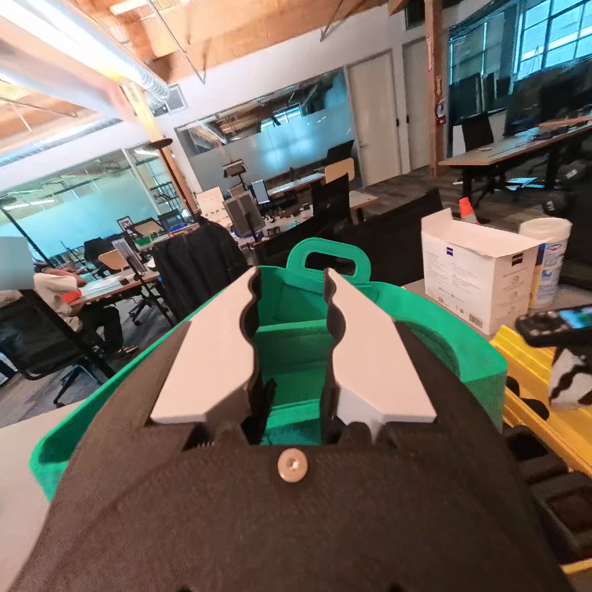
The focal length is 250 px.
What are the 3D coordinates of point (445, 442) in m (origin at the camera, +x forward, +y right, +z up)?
(0.058, 0.035, -0.034)

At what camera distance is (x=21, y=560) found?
0.510 metres

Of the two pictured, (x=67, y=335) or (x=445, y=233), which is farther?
(x=67, y=335)

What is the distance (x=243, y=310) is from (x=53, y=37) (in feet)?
13.019

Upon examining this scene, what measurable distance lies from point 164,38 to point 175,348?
5483 mm

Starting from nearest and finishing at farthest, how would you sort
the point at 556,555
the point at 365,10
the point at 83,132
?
the point at 556,555, the point at 83,132, the point at 365,10

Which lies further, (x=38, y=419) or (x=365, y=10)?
(x=365, y=10)

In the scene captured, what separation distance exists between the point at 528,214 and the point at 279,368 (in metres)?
3.596

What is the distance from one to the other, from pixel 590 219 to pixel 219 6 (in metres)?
5.212

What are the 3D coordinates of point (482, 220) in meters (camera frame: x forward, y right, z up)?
(2.855, 2.143, 0.863)

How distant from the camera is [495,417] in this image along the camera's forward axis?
19.1 centimetres

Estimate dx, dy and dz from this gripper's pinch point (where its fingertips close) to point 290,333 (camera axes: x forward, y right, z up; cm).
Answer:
(7.1, -0.5, -4.9)

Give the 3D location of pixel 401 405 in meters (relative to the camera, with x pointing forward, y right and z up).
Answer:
(0.066, 0.028, -0.029)

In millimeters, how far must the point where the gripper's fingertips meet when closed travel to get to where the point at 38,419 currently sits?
1290

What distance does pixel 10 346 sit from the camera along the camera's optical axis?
194.0 cm

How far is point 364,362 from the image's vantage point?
0.254 ft

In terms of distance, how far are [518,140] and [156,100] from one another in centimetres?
514.0

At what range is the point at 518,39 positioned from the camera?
15.764 feet

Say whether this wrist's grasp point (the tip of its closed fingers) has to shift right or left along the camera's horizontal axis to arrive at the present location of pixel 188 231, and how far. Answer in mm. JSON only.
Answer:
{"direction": "left", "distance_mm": 1194}

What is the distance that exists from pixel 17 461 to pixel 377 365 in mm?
1206

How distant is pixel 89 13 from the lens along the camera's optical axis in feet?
8.450

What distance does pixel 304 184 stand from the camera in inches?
153.30

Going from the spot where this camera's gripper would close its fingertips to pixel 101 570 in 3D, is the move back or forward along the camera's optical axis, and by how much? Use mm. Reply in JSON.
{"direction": "back", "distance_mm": 114}

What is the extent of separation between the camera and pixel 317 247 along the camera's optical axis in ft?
1.601

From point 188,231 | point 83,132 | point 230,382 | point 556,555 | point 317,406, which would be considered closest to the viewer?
point 230,382

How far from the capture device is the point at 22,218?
4.798 meters

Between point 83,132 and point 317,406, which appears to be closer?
point 317,406
